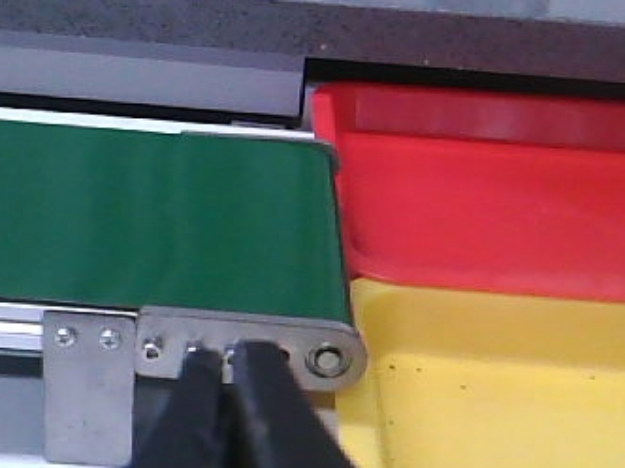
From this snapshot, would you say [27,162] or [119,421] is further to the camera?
[27,162]

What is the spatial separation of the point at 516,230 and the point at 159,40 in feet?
0.843

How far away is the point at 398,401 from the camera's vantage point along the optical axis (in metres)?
0.398

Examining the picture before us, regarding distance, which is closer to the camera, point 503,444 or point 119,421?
point 119,421

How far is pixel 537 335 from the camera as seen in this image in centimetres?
42.9

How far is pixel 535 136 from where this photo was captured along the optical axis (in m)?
0.641

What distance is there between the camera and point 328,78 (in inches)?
24.89

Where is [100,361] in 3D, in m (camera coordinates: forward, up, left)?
(0.328, -0.045, 0.075)

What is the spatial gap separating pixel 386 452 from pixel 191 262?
0.348 feet

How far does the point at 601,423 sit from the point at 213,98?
346 mm

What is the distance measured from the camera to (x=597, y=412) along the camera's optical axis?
0.410 meters

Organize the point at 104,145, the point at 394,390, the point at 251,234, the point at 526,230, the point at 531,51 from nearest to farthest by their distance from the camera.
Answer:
the point at 251,234
the point at 394,390
the point at 104,145
the point at 526,230
the point at 531,51

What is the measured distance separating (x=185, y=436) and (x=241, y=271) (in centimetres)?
26.2

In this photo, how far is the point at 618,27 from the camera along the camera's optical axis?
597 mm

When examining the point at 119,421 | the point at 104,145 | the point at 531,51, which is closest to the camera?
the point at 119,421

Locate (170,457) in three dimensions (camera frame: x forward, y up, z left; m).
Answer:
(0.087, -0.021, 0.013)

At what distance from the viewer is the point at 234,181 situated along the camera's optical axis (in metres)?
0.416

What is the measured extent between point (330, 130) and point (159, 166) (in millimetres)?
171

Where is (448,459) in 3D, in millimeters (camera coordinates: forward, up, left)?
(374, -87, -52)

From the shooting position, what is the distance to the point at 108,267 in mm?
343

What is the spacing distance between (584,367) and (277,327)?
173 mm

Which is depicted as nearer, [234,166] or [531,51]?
[234,166]

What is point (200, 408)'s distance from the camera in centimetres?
9.6
